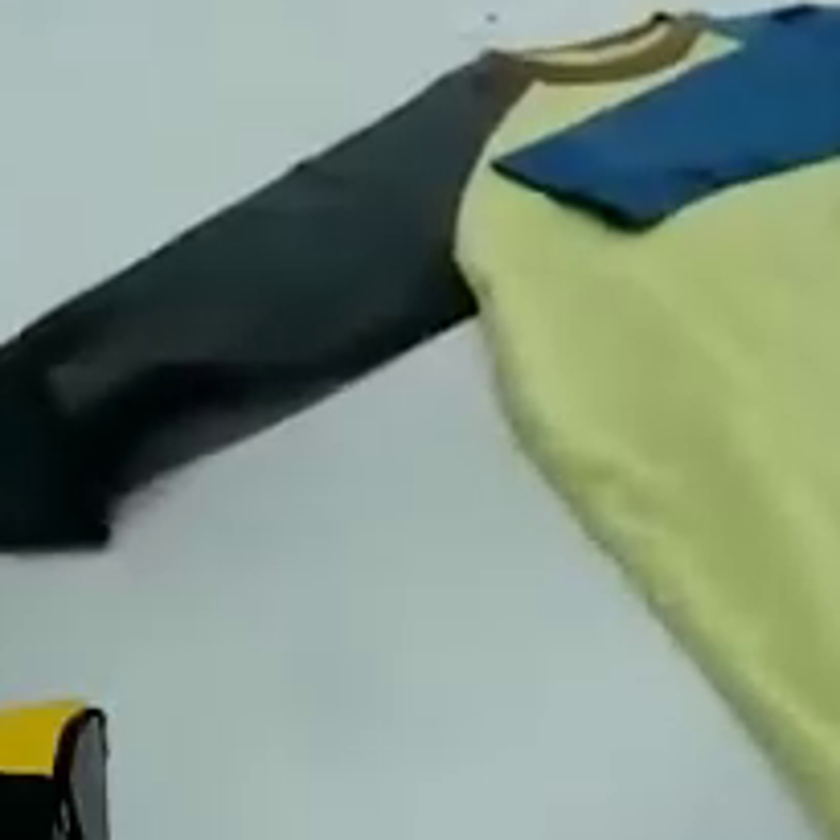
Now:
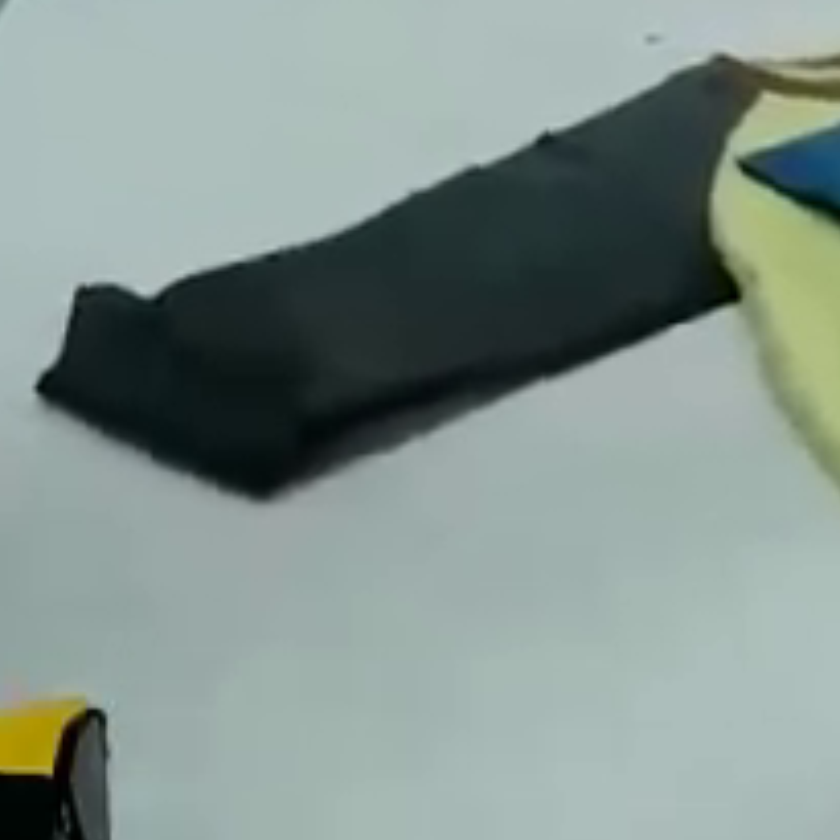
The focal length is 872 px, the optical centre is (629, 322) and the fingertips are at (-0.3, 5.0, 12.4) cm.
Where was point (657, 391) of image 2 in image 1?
[402, 414]
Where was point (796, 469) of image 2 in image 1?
[526, 487]
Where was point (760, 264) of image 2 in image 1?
[496, 272]
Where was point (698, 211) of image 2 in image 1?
[447, 220]
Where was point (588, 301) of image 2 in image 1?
[329, 326]
